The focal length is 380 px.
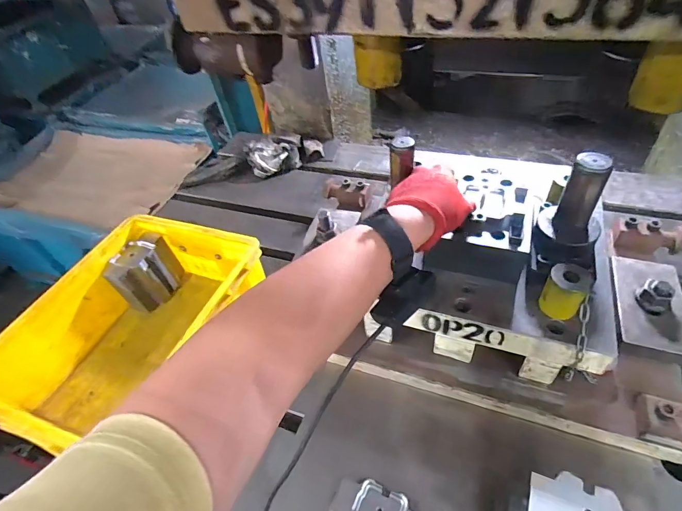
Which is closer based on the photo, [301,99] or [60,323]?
[60,323]

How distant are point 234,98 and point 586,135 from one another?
1521mm

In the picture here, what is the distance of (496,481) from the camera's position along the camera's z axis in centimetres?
44.0

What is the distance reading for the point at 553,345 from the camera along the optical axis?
1.394 ft

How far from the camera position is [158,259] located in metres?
0.663

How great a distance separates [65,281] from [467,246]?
615 millimetres

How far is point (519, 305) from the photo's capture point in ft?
1.501

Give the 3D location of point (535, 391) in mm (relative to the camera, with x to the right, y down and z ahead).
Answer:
(243, 170, 469)

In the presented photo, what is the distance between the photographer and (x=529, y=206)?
1.584 feet

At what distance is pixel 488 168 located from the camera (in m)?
0.906

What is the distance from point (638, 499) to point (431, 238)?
0.386m

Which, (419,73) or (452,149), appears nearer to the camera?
(452,149)

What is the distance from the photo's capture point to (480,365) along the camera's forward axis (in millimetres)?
512

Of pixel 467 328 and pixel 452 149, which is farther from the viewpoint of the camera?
pixel 452 149

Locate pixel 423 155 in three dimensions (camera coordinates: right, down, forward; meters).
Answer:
(0.204, -0.244, 0.929)

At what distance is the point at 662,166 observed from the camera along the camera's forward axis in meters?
1.003

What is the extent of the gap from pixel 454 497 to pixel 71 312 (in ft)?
2.042

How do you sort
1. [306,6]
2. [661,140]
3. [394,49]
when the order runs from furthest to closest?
[661,140] → [394,49] → [306,6]

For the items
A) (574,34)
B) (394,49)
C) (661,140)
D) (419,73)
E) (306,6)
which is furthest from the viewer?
(419,73)

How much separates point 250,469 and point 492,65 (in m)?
2.144

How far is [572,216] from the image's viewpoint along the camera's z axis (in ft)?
1.442

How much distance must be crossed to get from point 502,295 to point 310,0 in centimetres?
37.1

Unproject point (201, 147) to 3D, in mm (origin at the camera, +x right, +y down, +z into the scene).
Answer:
(-760, -594, 2127)
